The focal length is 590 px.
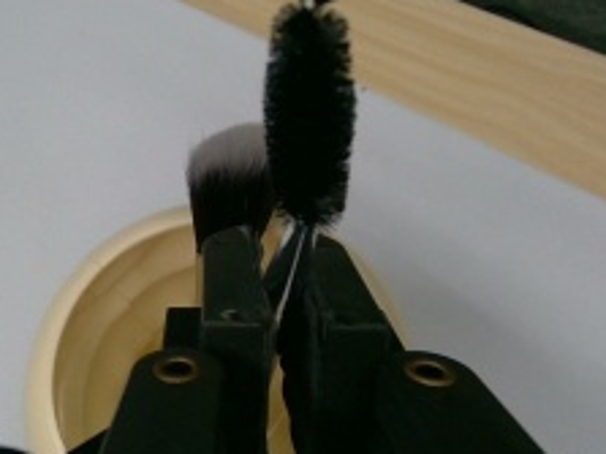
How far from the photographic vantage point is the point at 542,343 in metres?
0.244

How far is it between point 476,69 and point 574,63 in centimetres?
4.9

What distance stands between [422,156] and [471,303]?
74 millimetres

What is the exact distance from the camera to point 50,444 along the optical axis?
0.131 metres

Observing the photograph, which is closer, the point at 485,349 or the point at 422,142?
the point at 485,349

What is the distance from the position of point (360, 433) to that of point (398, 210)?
8.00 inches

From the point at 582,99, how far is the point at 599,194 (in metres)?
0.056

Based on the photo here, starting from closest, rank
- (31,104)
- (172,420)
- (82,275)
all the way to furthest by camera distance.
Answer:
(172,420)
(82,275)
(31,104)

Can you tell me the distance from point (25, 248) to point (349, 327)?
0.240 m

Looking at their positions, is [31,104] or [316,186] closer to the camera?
[316,186]

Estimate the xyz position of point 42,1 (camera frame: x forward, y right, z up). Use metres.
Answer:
(0.348, -0.162, 0.141)

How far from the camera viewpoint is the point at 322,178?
8.4 cm

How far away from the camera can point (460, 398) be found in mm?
67

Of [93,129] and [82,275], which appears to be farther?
[93,129]

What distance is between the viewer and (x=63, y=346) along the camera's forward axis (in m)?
0.149

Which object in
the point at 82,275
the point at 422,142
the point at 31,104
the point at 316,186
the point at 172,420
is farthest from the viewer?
the point at 31,104

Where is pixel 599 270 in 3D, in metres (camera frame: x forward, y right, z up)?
(0.258, 0.117, -0.018)

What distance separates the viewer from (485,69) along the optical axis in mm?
336

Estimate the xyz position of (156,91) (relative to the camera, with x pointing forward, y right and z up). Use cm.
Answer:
(30.9, -7.9, 7.3)

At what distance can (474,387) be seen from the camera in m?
0.069

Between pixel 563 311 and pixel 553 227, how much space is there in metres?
0.037

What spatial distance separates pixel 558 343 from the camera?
0.244 m

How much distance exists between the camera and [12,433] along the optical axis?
229 mm
